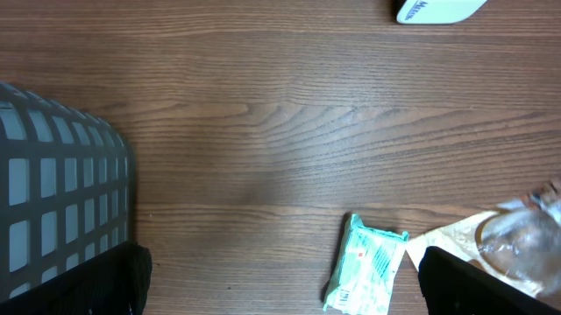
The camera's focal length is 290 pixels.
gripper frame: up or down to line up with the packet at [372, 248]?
down
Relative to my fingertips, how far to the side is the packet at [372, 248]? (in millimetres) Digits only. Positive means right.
105
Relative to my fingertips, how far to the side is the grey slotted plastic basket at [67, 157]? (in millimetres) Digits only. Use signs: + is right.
-148
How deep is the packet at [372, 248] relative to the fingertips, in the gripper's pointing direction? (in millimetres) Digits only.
176
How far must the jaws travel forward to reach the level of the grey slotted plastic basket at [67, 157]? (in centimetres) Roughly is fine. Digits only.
10
